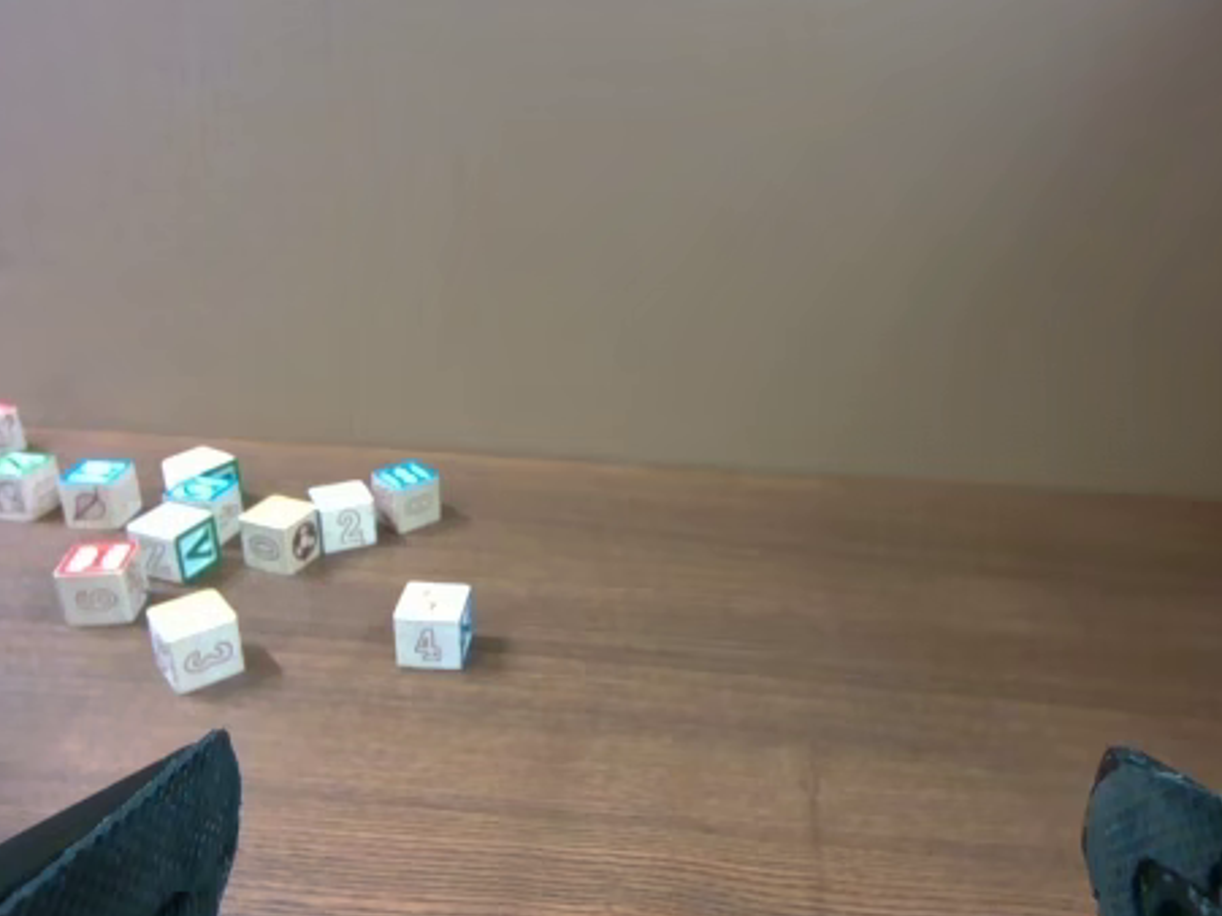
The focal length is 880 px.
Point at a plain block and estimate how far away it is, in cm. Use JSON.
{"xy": [342, 500], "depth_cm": 49.7}
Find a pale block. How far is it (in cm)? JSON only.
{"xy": [193, 621], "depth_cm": 38.3}
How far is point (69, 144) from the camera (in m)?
0.556
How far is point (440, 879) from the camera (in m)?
0.305
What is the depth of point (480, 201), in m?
0.568
